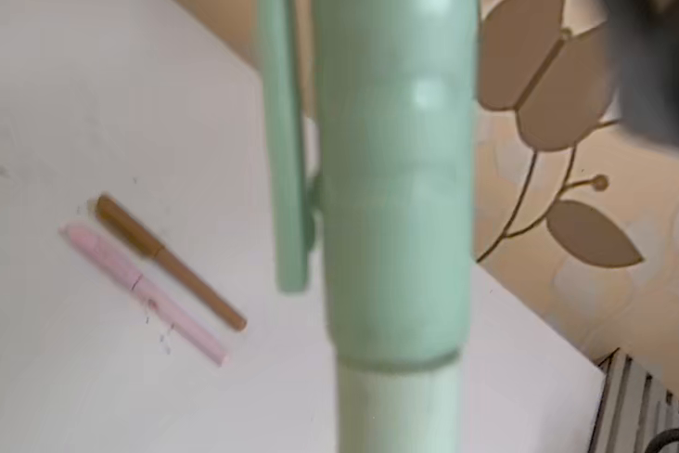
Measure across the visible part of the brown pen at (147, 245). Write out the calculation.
True size ≈ 13.7 cm
Endpoints: (96, 200), (241, 328)
Size in the image = √((241 - 96)² + (328 - 200)²) = 193 px
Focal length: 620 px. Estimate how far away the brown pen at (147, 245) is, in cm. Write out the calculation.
Distance = focal length × true size / size in the image = 620 × 13.7 / 193 = 44.0 cm
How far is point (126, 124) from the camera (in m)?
0.530
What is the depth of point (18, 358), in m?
0.362
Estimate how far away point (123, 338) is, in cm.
40.6
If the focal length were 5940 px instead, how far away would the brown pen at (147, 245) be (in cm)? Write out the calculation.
Distance = focal length × true size / size in the image = 5940 × 13.7 / 193 = 421.6 cm
